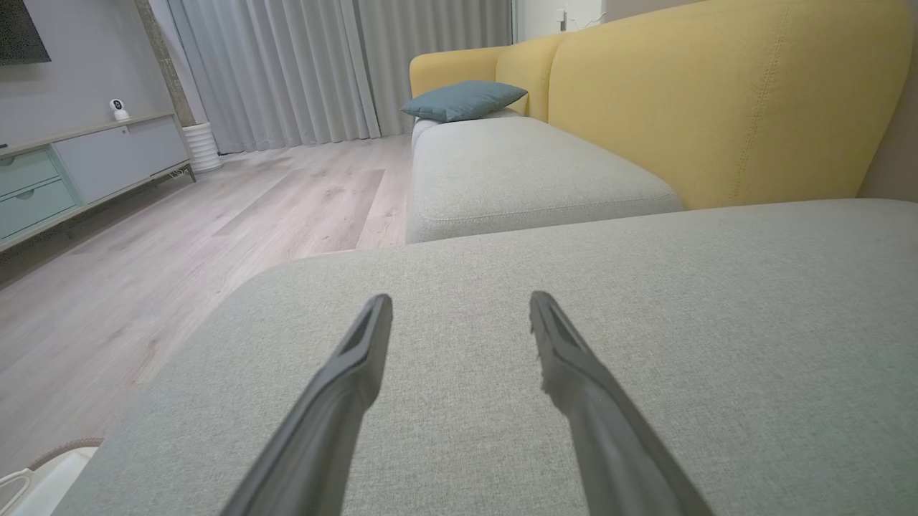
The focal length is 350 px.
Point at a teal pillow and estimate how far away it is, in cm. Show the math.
Pixel: (463, 101)
Edges: (413, 115), (516, 87)
Size in the image = sqrt((516 - 413)^2 + (115 - 87)^2) = 107 px
Actual size: about 53.2 cm
Depth = focal length * actual size / size in the image = 350 * 53.2 / 107 = 174.0 cm
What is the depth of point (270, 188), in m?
2.248
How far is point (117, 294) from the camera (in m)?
1.215
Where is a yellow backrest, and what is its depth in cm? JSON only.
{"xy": [734, 92], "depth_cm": 59.0}
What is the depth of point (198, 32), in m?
3.041
